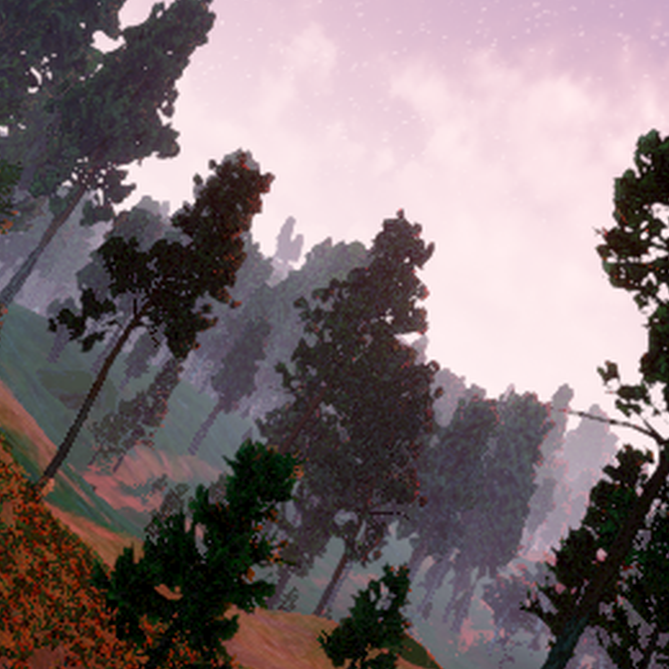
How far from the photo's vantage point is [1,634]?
22649 mm

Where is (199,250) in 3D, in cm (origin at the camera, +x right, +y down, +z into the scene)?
(-865, -590, 5471)

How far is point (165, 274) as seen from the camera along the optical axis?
189 ft

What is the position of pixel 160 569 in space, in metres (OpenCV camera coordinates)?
(-4.19, 5.65, 21.76)

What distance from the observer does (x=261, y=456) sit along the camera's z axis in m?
22.0

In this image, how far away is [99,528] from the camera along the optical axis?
44634 millimetres

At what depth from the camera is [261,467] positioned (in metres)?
21.7

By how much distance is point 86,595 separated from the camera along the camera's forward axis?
2830cm

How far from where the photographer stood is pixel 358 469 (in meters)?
80.0

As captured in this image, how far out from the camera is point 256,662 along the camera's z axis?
40.6 meters

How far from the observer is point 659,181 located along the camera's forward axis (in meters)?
30.3

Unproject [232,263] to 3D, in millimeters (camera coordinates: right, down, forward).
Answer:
(-6478, -5068, 54919)
